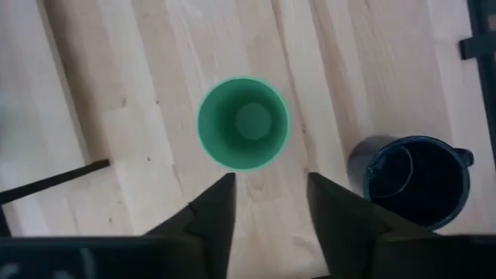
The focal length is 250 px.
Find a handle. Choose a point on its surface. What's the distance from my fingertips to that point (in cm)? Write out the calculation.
Where the fingertips would meet: pixel (273, 186), depth: about 11.0 cm
Handle: pixel (469, 155), depth: about 27.3 cm
Forward = object depth - fingertip depth = 27.3 - 11.0 = 16.3 cm
Right of the fingertips: about 23.1 cm
Down from the fingertips: about -0.5 cm
Distance = sqrt(forward^2 + right^2 + down^2) = sqrt(16.3^2 + 23.1^2 + (-0.5)^2) = 28.3 cm
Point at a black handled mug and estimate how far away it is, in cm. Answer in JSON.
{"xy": [408, 170], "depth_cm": 33.3}
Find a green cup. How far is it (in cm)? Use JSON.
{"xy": [243, 115], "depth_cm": 34.6}
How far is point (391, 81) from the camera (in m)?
0.325
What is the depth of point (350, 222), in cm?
6.9
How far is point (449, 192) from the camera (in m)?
0.254
